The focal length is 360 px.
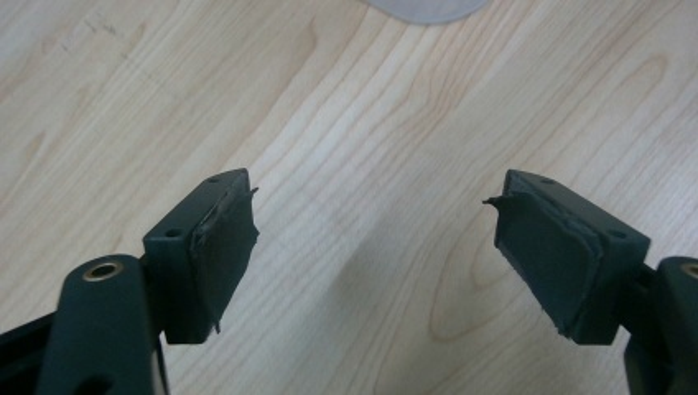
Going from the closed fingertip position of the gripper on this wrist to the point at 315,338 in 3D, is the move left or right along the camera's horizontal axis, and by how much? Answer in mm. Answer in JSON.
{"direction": "left", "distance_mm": 22}

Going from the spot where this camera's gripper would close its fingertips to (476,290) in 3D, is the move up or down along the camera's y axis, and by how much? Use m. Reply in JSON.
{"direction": "down", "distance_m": 0.024}

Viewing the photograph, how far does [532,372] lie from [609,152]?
76mm

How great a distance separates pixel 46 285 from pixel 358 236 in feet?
0.480

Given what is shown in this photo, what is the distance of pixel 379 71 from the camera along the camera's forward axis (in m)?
0.152

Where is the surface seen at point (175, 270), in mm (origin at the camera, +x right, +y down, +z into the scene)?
(-33, 14, 69)

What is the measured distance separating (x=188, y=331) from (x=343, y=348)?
63 mm

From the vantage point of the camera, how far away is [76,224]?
168 mm

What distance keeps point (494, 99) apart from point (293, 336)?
0.115 metres

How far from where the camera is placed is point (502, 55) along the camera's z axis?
0.140 m

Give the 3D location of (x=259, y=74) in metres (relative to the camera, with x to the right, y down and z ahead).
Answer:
(-0.042, -0.058, 0.169)

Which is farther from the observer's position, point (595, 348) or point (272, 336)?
point (272, 336)

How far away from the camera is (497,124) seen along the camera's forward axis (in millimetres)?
132

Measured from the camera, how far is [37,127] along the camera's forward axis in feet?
0.652

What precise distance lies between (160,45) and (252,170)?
0.103 m

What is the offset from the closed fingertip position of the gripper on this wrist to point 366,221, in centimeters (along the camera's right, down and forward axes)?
(-0.4, 0.2, 2.0)

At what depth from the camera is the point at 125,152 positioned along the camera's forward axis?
0.574 ft

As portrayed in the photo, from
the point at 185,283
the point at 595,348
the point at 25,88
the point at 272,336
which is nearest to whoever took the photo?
the point at 185,283

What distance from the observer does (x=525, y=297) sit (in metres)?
0.112

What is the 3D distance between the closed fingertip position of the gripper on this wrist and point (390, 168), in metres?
0.031

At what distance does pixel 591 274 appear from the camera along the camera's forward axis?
0.066 m

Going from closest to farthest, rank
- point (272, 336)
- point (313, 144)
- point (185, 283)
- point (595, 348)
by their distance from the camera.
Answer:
point (185, 283), point (595, 348), point (272, 336), point (313, 144)

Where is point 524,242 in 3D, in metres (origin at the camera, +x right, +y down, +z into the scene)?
(0.044, 0.012, 0.089)

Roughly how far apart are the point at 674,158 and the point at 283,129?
140mm

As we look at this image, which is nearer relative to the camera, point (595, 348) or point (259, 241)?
point (595, 348)

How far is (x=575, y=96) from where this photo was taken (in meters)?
0.128

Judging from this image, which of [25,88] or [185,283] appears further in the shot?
[25,88]
